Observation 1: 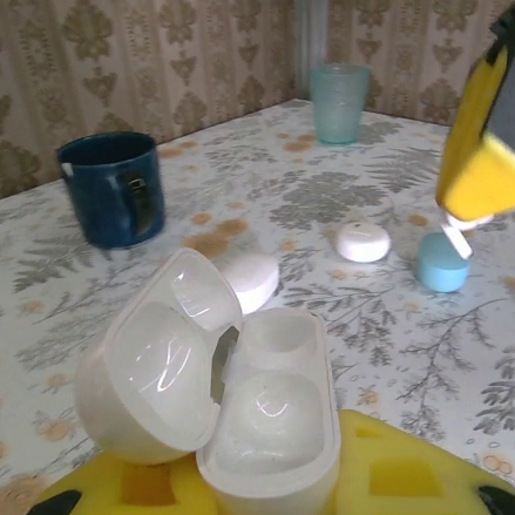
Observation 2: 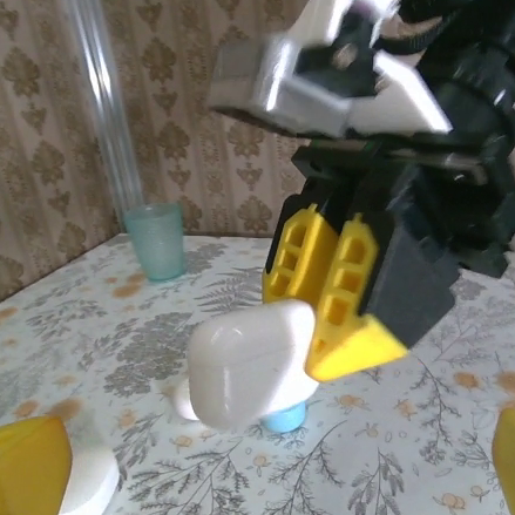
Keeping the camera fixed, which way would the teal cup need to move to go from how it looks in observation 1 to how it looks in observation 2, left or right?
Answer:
left
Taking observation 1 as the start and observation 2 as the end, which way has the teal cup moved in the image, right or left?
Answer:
left
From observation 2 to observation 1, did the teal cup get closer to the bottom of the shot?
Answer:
no
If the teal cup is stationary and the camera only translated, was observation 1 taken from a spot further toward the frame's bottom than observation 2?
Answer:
yes
